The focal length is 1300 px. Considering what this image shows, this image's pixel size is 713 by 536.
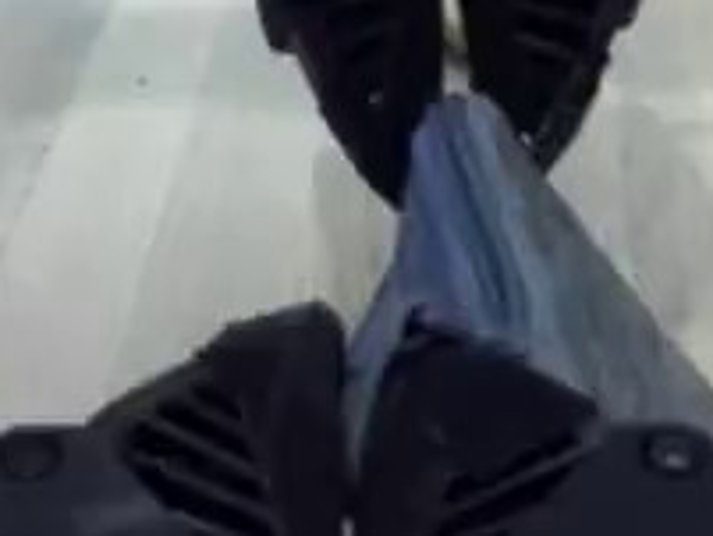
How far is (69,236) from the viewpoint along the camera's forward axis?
1.294 feet

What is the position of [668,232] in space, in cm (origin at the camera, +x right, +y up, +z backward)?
(8.6, 1.0, -35.9)

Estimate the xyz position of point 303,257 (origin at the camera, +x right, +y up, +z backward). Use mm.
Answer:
(-15, 3, -372)

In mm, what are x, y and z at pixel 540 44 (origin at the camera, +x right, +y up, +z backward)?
(39, 47, -276)

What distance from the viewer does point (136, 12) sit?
1.623 feet

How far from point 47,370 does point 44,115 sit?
129 mm

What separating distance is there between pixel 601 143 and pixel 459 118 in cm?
15.2

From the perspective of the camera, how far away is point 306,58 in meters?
0.282

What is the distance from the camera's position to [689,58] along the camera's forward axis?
16.60 inches

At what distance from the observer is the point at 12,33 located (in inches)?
19.52

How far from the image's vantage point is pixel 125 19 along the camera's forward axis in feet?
1.610

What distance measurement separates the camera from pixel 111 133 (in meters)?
0.434

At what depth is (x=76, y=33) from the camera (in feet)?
1.604

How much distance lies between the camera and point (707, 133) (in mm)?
390
